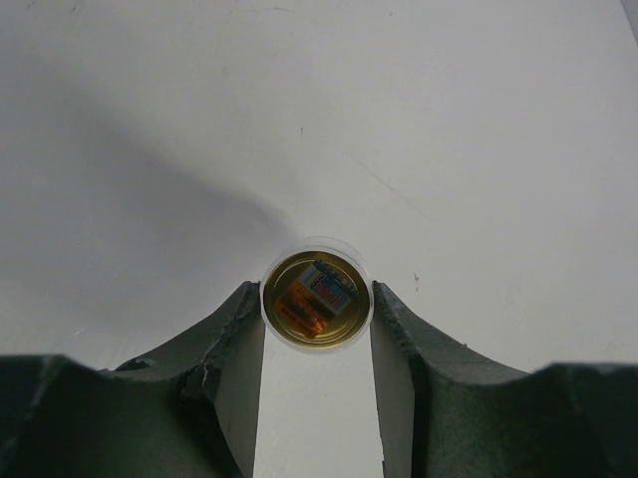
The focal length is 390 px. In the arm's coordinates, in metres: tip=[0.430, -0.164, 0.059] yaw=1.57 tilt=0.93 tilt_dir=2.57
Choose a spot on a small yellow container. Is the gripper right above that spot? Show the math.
Small yellow container: at (317, 303)
Going straight down, the gripper lands at: (319, 290)
Error right in the picture ≈ -0.009 m
Error up in the picture ≈ 0.000 m
Picture right, in the arm's axes = (cos(yaw), sin(yaw)) = (cos(1.57), sin(1.57)) = (0.001, 1.000)
Picture up, in the arm's axes = (-sin(yaw), cos(yaw)) = (-1.000, 0.001)
Move = error right × picture right + error up × picture up = -0.009 × (0.001, 1.000) + 0.000 × (-1.000, 0.001) = (0.000, -0.009) m
Target = tip + move = (0.430, -0.164) + (0.000, -0.009) = (0.430, -0.173) m
Length of the move = √(0.000² + (-0.009)²) = 0.009 m
Lined up (within 0.02 m)? 0.009 < 0.02, so yes
